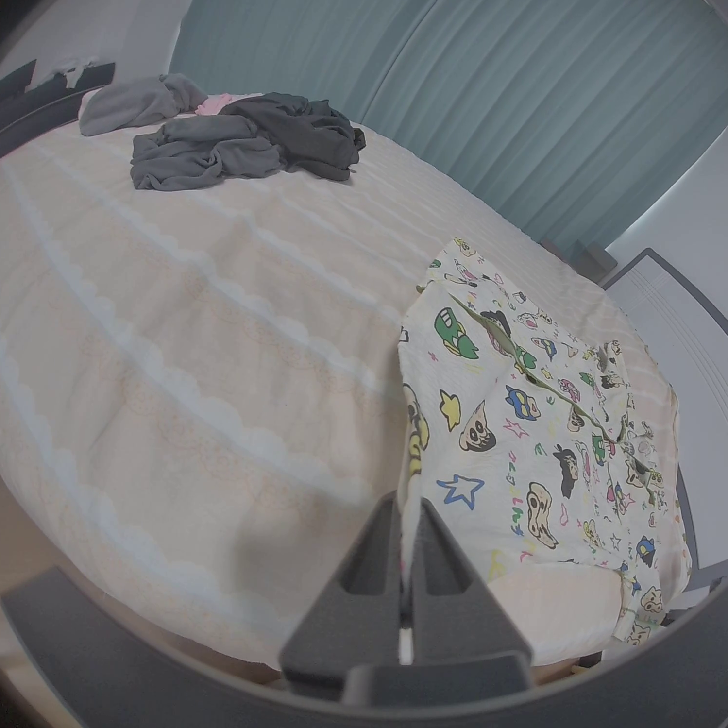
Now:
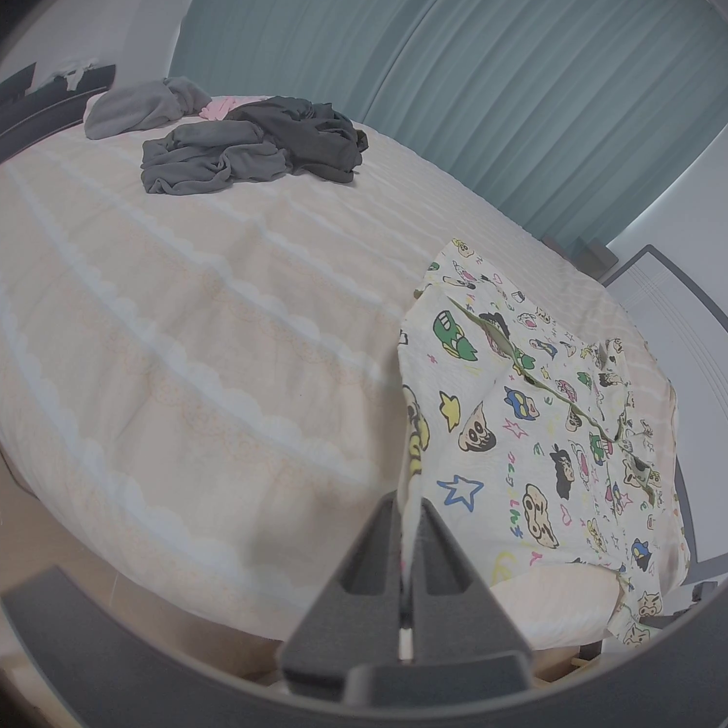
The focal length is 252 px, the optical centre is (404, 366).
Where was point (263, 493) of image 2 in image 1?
[243, 514]
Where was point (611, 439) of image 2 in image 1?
[613, 440]
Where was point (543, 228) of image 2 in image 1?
[541, 231]
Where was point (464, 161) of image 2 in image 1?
[463, 163]
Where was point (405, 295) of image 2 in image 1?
[401, 296]
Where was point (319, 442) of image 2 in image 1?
[305, 457]
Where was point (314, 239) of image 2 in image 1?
[306, 236]
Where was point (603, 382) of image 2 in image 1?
[605, 384]
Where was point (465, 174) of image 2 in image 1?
[464, 176]
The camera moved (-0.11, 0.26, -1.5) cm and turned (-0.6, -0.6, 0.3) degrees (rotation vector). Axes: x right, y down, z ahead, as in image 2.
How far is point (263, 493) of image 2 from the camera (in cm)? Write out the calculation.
Same point in image 1: (243, 514)
Lens distortion: too large to triangulate
Depth ≈ 11.2 cm
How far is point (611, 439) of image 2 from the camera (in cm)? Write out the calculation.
Same point in image 1: (613, 440)
Lens distortion: too large to triangulate
Depth ≈ 31.2 cm
